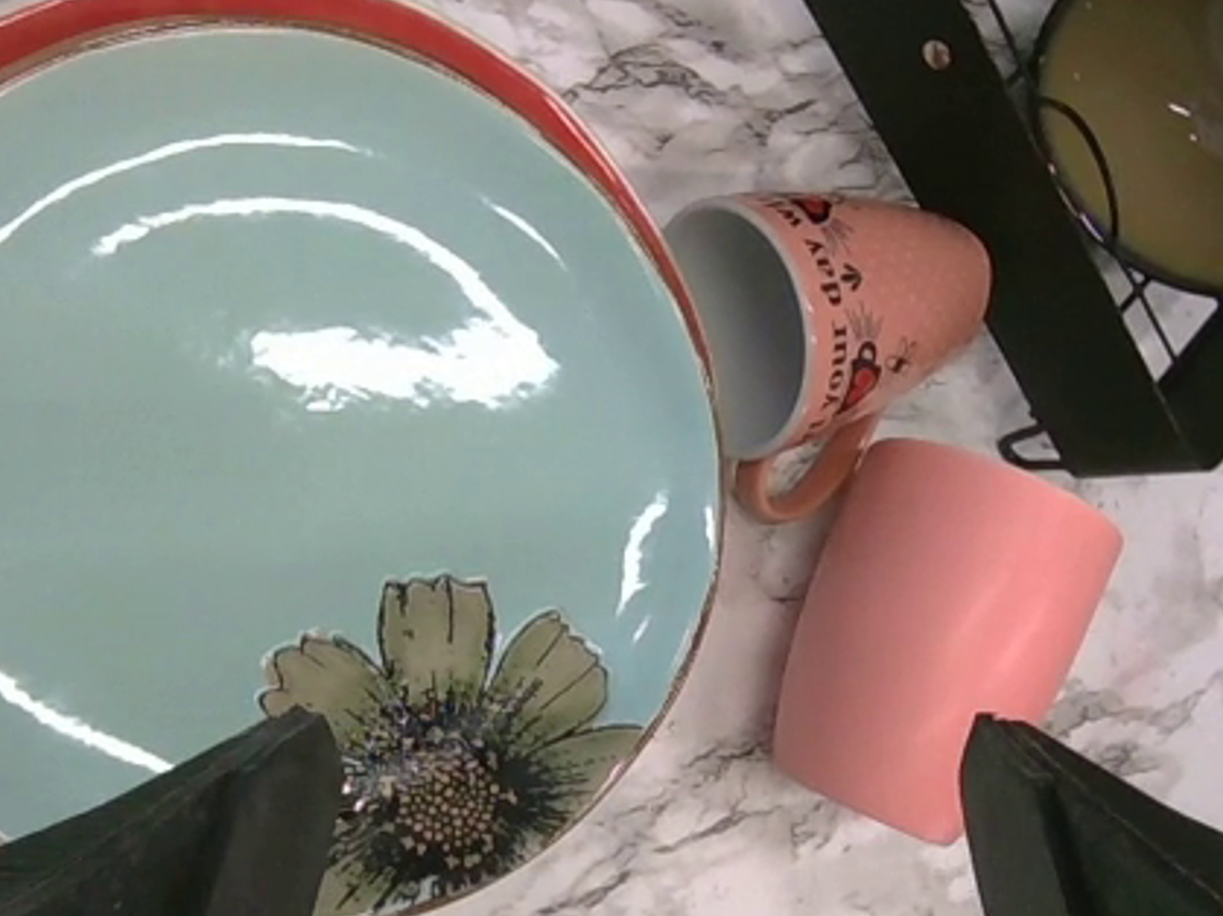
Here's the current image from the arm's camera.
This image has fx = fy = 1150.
If a pointer moved straight across the picture from left to right, would it pass the flower @ x=471, y=768 before the lettered salmon mug @ x=836, y=301? yes
Suppose an object were set at the exact midpoint of the flower @ x=471, y=768 and the lettered salmon mug @ x=836, y=301. Would it show up left of the flower @ x=471, y=768 in the image? no
